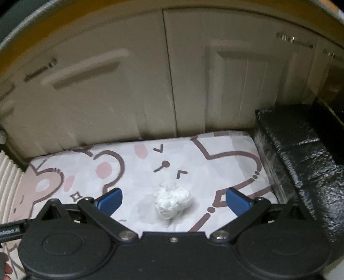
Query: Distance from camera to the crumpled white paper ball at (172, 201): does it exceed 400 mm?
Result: no
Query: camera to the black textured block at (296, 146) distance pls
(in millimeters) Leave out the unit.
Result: 228
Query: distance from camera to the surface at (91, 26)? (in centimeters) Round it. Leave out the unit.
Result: 17
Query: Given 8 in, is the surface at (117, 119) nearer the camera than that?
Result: no
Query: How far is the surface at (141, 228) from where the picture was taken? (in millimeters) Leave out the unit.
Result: 249
